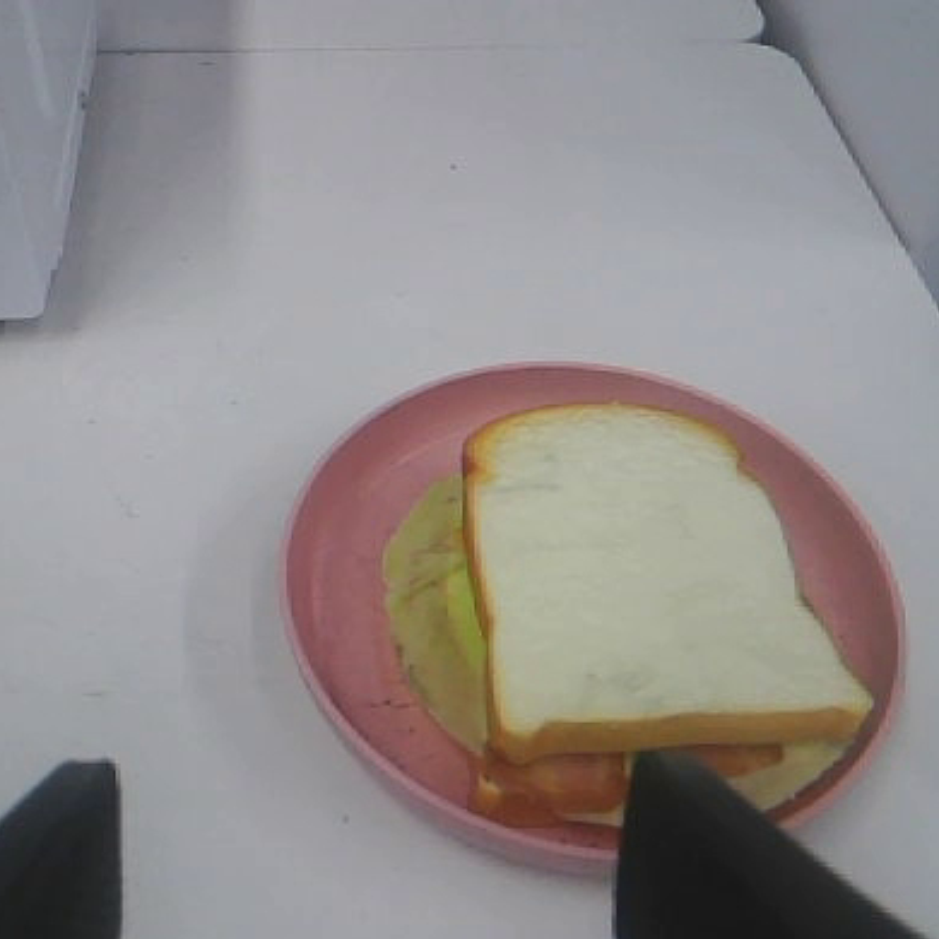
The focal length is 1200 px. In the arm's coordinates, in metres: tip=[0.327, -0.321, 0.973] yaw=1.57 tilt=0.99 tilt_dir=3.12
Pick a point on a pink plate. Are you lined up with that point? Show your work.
Pink plate: at (350, 516)
Where the gripper would land, going straight down: below the image
Offset right in the image ≈ 0.008 m
Offset up in the image ≈ 0.220 m
Image right, in the arm's axes = (cos(yaw), sin(yaw)) = (cos(1.57), sin(1.57)) = (0.001, 1.000)
Image up, in the arm's axes = (-sin(yaw), cos(yaw)) = (-1.000, 0.001)
Move = offset right * image right + offset up * image up = 0.008 * (0.001, 1.000) + 0.220 * (-1.000, 0.001) = (-0.220, 0.008) m
Goal = tip + move = (0.327, -0.321) + (-0.220, 0.008) = (0.107, -0.313) m
Length of the move = sqrt((-0.220)^2 + 0.008^2) = 0.220 m
Lined up (within 0.02 m)? 0.220 >= 0.02, so no
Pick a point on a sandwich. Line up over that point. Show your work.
Sandwich: at (636, 605)
Where the gripper would land, going straight down: below the image
Offset right in the image ≈ 0.094 m
Offset up in the image ≈ 0.152 m
Image right, in the arm's axes = (cos(yaw), sin(yaw)) = (cos(1.57), sin(1.57)) = (0.001, 1.000)
Image up, in the arm's axes = (-sin(yaw), cos(yaw)) = (-1.000, 0.001)
Move = offset right * image right + offset up * image up = 0.094 * (0.001, 1.000) + 0.152 * (-1.000, 0.001) = (-0.152, 0.094) m
Goal = tip + move = (0.327, -0.321) + (-0.152, 0.094) = (0.175, -0.227) m
Length of the move = sqrt((-0.152)^2 + 0.094^2) = 0.179 m
Lined up already (within 0.02 m)? 0.179 >= 0.02, so no
